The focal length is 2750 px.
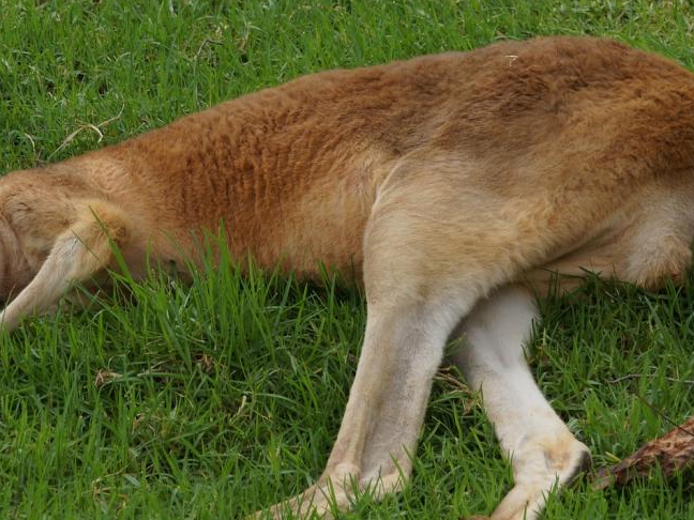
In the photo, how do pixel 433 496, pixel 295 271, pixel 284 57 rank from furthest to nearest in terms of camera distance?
1. pixel 284 57
2. pixel 295 271
3. pixel 433 496

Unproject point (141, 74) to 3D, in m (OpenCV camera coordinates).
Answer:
(-0.88, -0.80, 11.84)

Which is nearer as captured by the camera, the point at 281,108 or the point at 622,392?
the point at 622,392

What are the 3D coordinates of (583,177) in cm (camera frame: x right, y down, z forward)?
(74, -26, 858)

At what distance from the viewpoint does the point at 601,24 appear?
39.6 feet

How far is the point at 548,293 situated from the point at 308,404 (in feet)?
3.19

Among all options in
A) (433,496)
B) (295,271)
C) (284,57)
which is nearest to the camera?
(433,496)

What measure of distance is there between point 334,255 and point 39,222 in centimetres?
118

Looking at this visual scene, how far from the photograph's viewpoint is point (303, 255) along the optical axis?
9364 millimetres

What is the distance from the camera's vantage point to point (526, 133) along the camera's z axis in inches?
351

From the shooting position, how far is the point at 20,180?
1015cm

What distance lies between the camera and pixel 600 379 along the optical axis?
27.6 feet

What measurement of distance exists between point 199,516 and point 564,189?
2017 millimetres

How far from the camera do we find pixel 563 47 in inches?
371

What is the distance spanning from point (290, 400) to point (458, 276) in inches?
24.9

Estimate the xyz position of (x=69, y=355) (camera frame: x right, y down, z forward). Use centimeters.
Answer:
(-87, 30, 860)

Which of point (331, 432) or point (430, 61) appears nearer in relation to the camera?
point (331, 432)

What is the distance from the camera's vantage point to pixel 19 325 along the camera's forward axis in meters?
8.93

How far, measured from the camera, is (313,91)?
33.0ft

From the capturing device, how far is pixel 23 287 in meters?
9.91

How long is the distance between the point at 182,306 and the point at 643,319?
146 cm

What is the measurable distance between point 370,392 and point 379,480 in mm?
504
